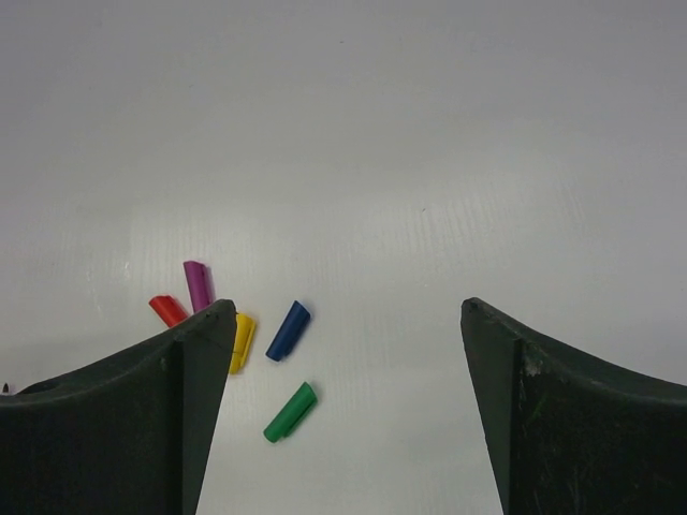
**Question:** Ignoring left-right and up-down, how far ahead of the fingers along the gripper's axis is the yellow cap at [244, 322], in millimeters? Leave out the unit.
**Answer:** 66

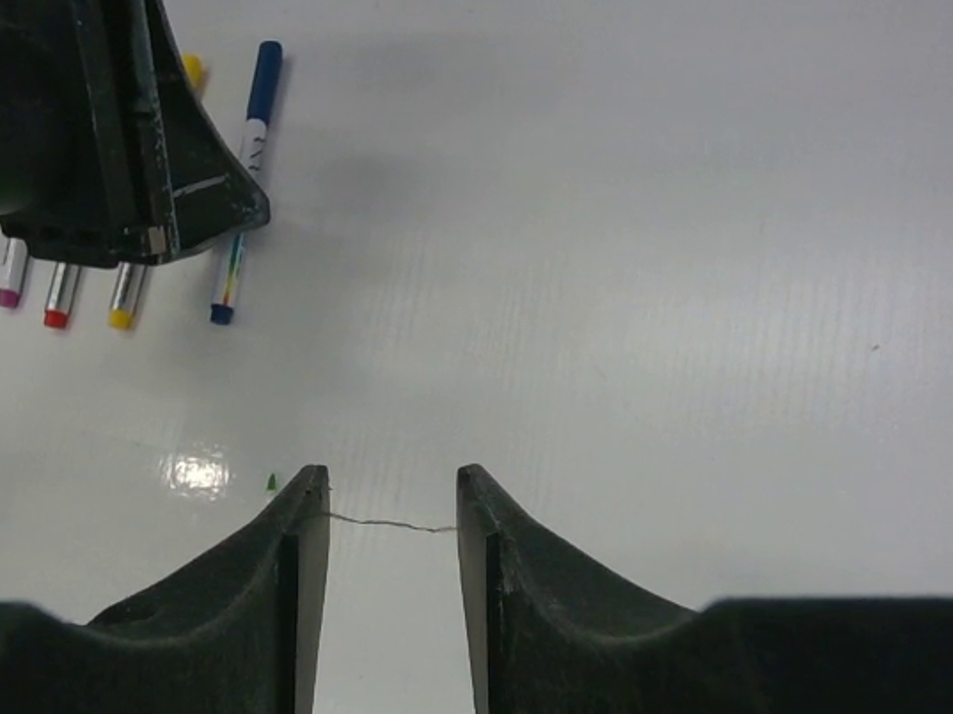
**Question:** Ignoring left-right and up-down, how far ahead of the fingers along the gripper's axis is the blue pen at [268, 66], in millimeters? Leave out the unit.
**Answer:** 258

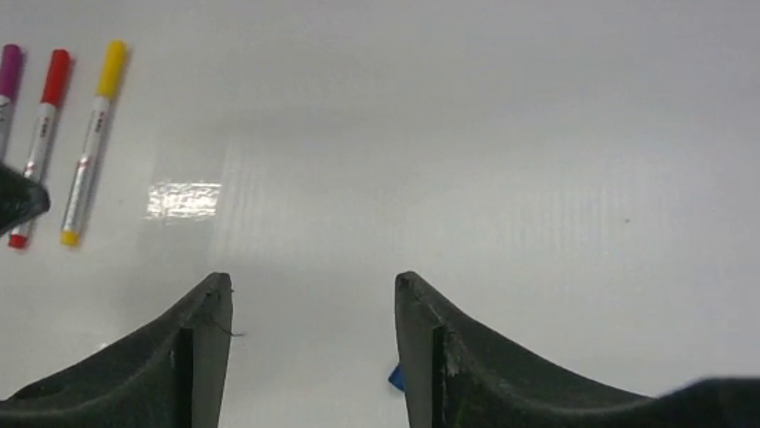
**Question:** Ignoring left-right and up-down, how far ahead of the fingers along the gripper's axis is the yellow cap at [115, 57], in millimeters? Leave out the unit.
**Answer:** 244

